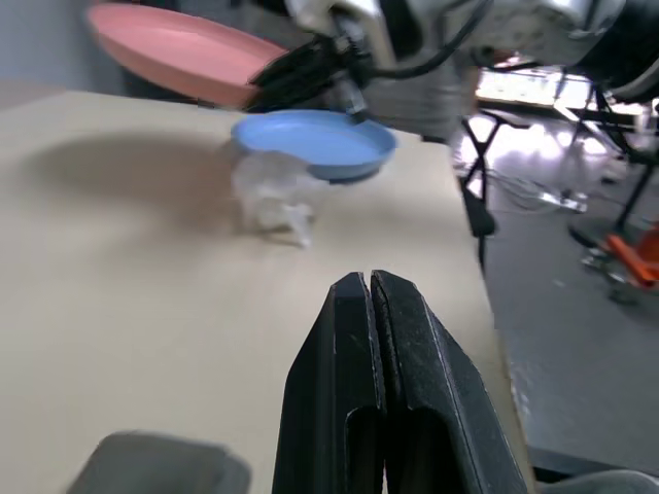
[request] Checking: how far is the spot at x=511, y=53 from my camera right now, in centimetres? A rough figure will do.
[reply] about 32 centimetres
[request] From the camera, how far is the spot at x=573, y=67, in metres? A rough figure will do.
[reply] about 0.32 metres
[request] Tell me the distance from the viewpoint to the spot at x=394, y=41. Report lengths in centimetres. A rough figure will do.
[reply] about 26 centimetres
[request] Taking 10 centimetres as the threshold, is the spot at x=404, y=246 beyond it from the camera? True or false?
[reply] true
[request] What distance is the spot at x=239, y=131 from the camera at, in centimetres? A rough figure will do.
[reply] about 47 centimetres
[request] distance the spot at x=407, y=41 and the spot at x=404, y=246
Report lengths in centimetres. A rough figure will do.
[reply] about 15 centimetres
